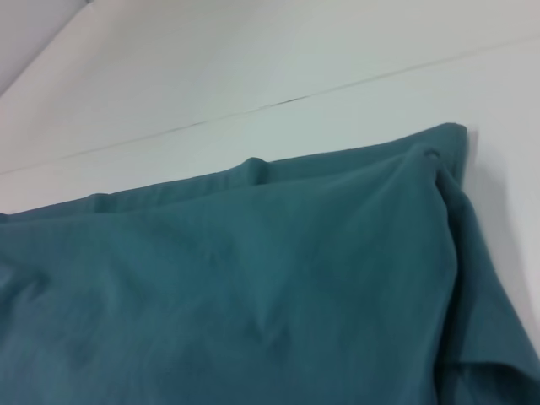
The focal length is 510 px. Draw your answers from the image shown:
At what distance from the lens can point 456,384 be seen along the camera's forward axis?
0.776ft

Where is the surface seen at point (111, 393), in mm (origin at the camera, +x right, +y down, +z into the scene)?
(-104, 121, 329)

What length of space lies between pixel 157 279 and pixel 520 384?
0.840 ft

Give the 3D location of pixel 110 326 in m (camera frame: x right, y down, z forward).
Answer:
(-0.120, 0.090, 0.377)

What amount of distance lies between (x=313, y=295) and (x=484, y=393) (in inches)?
4.09

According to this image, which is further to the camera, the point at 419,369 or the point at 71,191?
the point at 71,191

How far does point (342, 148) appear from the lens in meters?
0.396

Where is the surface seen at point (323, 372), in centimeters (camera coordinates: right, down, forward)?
(2.5, 8.6, 26.2)

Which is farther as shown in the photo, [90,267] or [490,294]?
[90,267]

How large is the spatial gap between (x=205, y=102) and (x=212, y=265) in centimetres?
25.4

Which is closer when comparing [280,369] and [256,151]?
[280,369]

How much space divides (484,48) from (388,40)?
0.101 m

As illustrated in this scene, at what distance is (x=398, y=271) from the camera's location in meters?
0.282

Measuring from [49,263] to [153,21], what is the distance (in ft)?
1.746

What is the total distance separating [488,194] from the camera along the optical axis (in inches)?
11.85

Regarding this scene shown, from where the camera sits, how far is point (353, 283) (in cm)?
28.8

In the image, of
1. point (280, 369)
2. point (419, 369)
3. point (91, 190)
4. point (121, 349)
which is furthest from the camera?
point (91, 190)

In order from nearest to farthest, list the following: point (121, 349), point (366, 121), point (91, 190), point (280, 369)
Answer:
point (280, 369), point (121, 349), point (366, 121), point (91, 190)

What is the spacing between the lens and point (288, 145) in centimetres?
43.3

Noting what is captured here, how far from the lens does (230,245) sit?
14.73 inches

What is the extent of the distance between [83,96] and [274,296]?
0.581 m

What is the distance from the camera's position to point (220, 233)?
1.277ft

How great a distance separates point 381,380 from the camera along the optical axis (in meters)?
0.245
